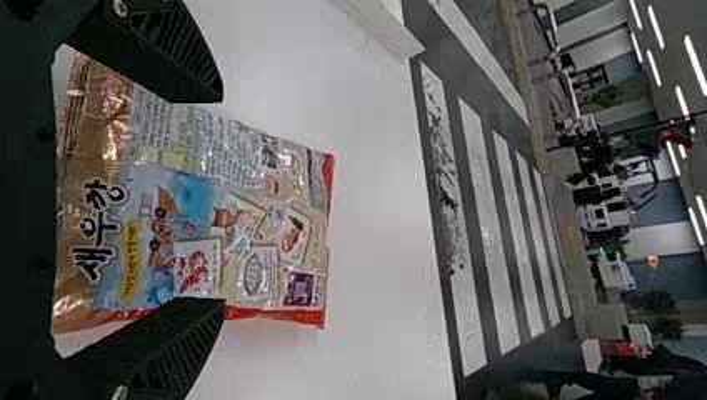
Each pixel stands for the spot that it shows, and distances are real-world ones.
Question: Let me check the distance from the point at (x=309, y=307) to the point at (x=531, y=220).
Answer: 4.81 m

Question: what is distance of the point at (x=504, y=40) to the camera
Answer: 6.06 m

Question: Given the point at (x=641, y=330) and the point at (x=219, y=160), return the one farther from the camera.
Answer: The point at (x=641, y=330)

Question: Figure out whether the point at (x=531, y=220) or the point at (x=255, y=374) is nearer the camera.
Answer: The point at (x=255, y=374)

